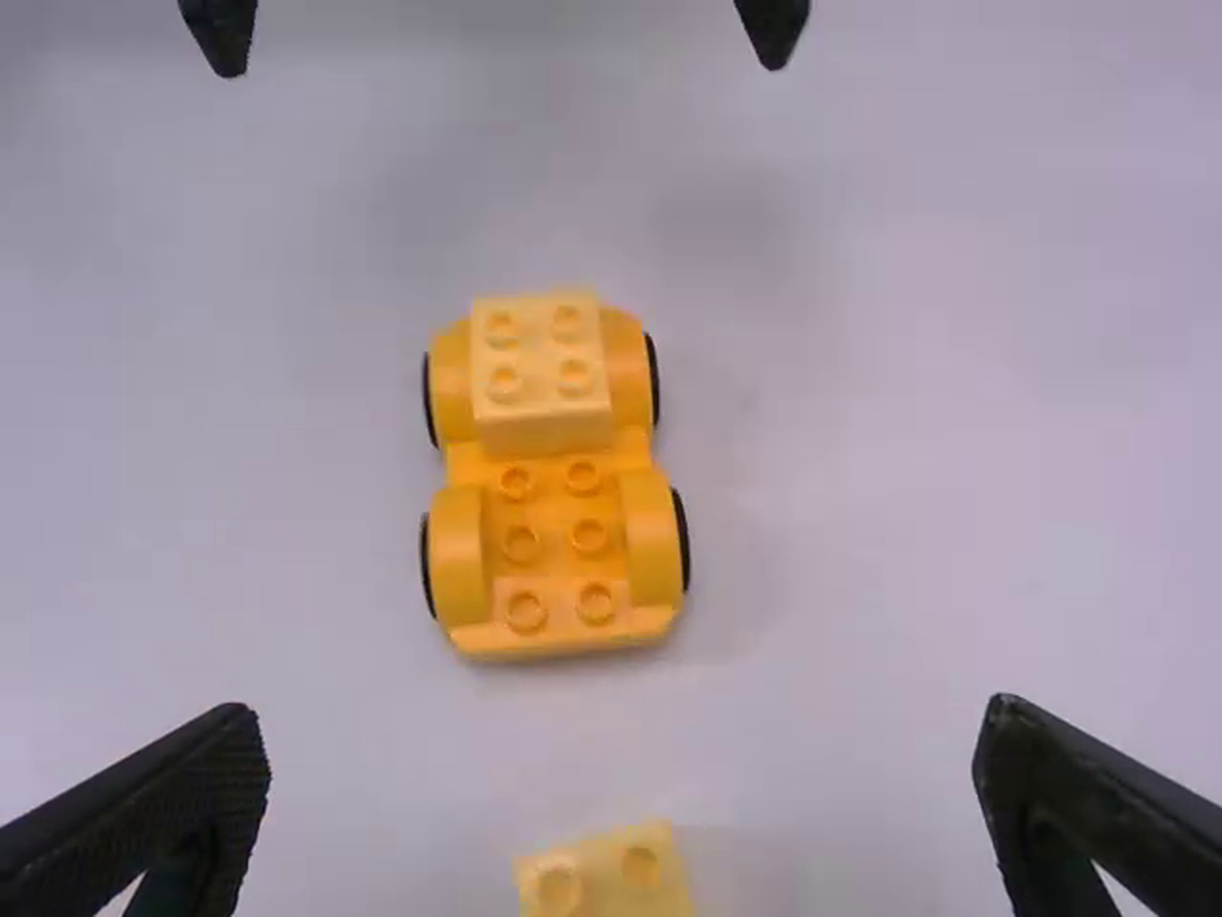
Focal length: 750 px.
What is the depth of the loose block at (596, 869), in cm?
14.9
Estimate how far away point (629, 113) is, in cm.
28.4
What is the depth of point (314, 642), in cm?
18.6
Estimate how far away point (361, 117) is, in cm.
28.2
